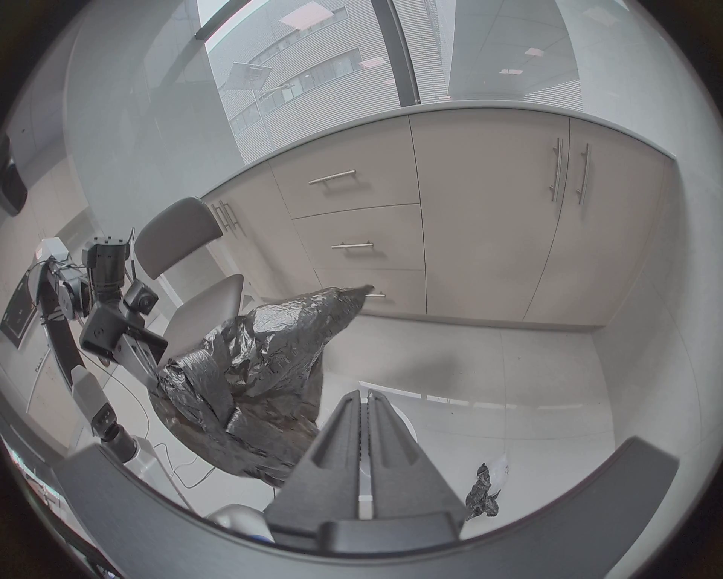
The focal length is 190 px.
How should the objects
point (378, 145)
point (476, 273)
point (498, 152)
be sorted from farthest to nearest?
point (476, 273)
point (378, 145)
point (498, 152)

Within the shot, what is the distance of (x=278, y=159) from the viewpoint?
19.76 inches

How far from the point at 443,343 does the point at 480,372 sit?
0.19m

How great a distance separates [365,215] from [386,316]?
53.9 cm

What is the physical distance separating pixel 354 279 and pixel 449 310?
38.3 centimetres

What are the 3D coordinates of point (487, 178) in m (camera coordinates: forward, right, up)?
(0.366, 0.295, 0.261)

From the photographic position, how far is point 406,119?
34.2 centimetres

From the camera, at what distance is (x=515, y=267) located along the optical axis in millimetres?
483

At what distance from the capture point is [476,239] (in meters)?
0.48

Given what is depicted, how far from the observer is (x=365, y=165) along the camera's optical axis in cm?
44.9

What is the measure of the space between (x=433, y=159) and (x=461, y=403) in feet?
2.41

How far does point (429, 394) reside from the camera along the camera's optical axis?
0.62 m

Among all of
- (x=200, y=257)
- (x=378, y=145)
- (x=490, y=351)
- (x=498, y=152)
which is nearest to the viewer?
(x=498, y=152)

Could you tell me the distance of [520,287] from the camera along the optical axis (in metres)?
0.52

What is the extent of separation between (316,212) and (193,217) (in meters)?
0.48

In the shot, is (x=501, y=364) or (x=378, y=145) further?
(x=501, y=364)

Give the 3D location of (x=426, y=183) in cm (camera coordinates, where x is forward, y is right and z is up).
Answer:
(43.1, 16.3, 26.5)

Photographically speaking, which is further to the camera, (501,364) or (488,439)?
(501,364)

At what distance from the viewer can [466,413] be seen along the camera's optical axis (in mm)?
531

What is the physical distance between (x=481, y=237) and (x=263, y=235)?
0.80m

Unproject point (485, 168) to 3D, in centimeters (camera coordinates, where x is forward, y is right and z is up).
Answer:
(35.3, 28.5, 27.8)

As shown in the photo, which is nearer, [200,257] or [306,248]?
[306,248]

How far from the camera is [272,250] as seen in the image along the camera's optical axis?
807mm
